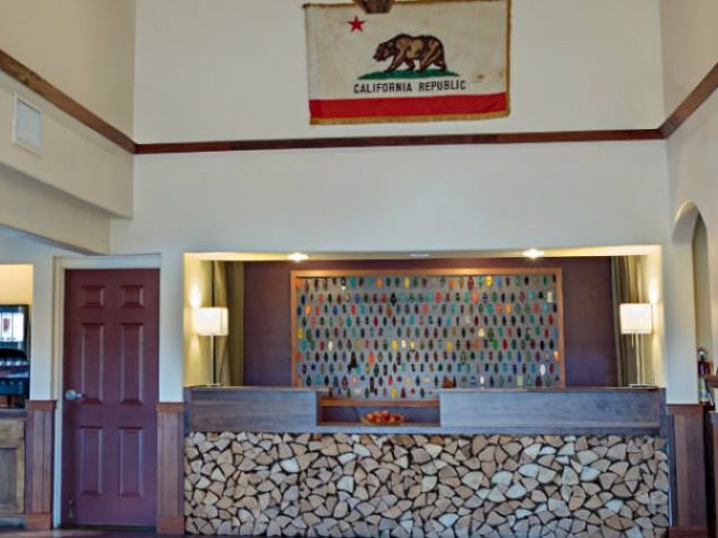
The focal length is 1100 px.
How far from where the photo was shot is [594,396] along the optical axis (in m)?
7.44

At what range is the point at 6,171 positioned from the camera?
5.77m

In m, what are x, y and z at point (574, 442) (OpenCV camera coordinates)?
(1.39, 1.14, 7.41)

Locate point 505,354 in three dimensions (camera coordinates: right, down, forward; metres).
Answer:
(1.12, 0.67, 8.80)

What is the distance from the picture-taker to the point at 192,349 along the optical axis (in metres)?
7.86

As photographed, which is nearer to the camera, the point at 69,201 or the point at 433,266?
the point at 69,201

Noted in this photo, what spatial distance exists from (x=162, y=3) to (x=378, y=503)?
12.7ft

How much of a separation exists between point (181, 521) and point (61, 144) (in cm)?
281

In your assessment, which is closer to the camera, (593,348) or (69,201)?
(69,201)

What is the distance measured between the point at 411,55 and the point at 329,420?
2796 millimetres

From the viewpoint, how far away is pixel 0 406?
25.6 feet

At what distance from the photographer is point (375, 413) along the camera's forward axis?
7.77m

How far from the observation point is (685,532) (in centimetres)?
729

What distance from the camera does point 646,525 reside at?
290 inches

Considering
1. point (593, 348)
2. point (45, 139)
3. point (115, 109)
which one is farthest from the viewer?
point (593, 348)

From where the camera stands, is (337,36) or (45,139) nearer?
(45,139)

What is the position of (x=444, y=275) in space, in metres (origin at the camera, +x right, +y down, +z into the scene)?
(0.66, 0.06, 8.87)

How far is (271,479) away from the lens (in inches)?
295

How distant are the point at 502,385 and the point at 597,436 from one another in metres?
1.43

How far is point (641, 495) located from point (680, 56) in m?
2.81

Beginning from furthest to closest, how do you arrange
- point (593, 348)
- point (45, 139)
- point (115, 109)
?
point (593, 348), point (115, 109), point (45, 139)

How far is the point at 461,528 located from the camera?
7.41 metres

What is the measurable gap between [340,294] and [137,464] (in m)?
2.17
